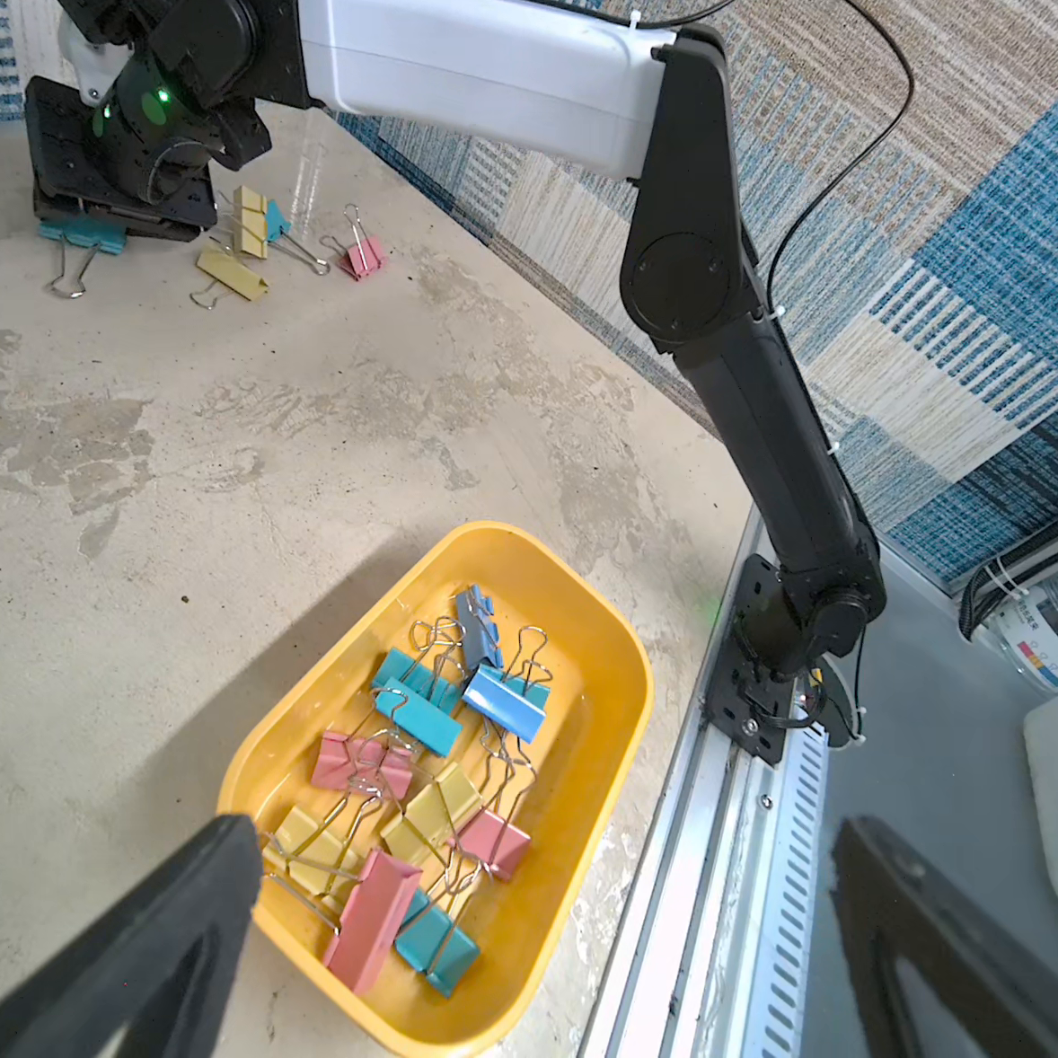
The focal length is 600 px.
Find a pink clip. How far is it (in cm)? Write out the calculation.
Location: (349, 756)
Edges: (317, 757), (412, 775)
Apparent span = √((412 − 317)² + (775 − 757)²) = 97 px
Actual span ≈ 5.0 cm
Depth = focal length × actual span ÷ apparent span = 600 × 5.0 ÷ 97 = 30.9 cm
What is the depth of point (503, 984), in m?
0.27
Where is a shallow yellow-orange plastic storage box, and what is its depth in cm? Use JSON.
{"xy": [583, 749], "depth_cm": 39.1}
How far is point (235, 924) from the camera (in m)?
0.09
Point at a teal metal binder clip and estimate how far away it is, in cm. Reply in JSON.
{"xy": [433, 939], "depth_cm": 29.2}
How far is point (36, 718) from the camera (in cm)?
28.8
